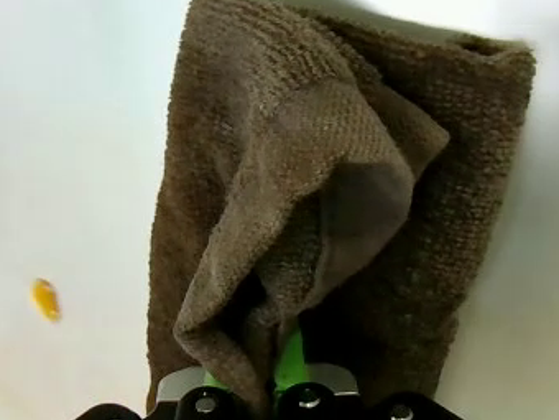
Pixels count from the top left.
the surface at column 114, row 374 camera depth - 20 cm
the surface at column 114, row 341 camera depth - 19 cm
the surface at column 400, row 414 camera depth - 10 cm
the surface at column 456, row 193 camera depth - 12 cm
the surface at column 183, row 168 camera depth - 13 cm
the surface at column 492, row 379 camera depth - 15 cm
